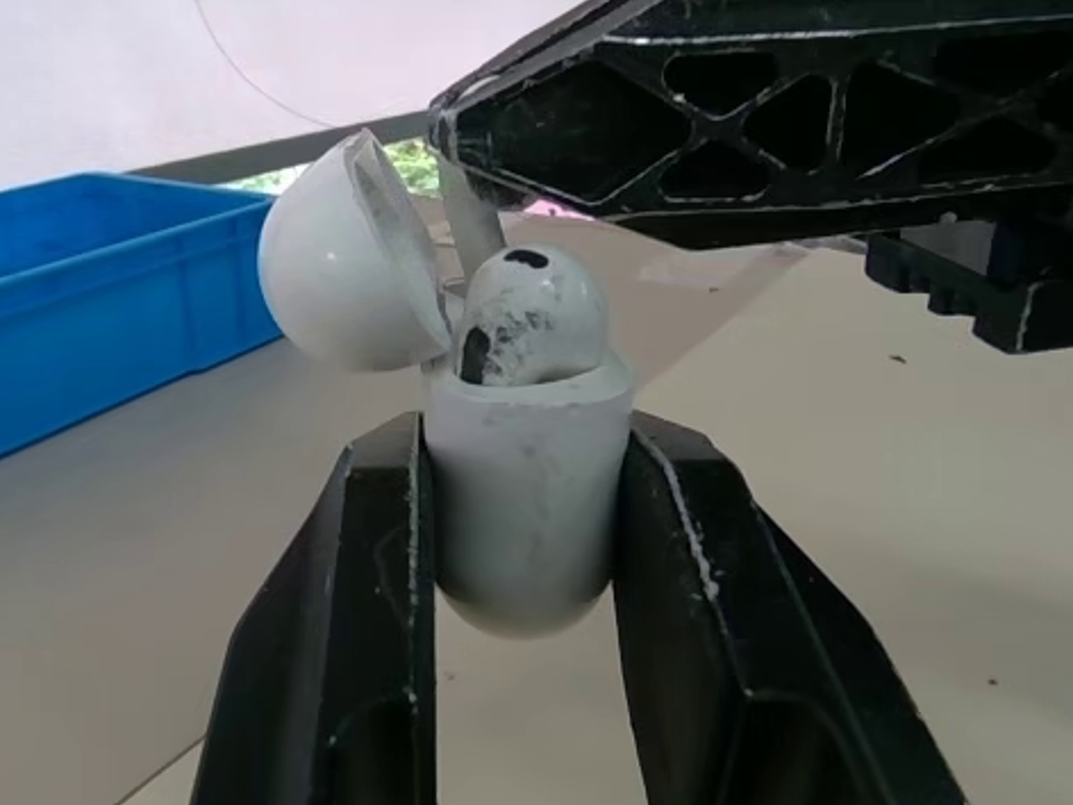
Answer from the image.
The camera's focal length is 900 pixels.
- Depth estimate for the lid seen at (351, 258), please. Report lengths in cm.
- 7.9 centimeters.
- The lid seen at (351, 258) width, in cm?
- 1.6 centimeters.
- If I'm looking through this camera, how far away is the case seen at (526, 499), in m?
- 0.079 meters.
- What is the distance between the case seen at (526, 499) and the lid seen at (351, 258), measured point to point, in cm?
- 2.6 centimeters.
